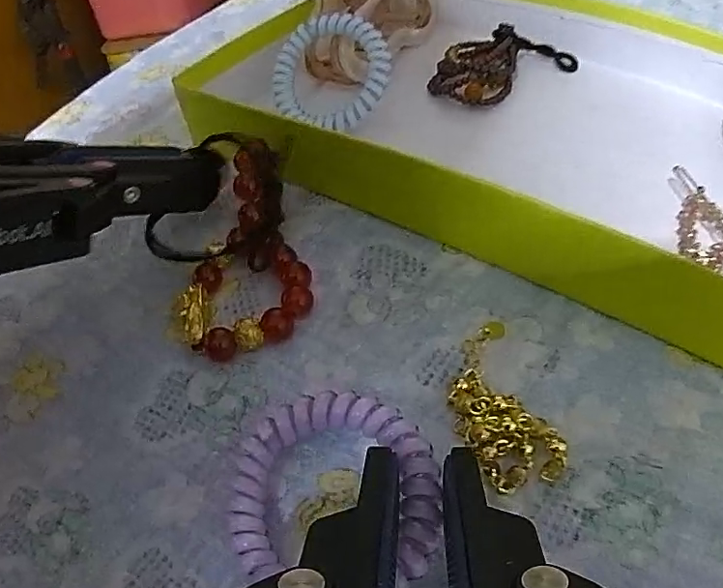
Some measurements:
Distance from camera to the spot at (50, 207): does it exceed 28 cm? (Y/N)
N

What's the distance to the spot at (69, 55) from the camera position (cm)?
80.1 cm

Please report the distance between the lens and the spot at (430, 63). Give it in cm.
27.1 cm

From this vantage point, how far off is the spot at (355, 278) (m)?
0.183 m

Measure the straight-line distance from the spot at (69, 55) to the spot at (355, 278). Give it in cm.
85.5 cm

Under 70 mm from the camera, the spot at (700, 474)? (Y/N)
N

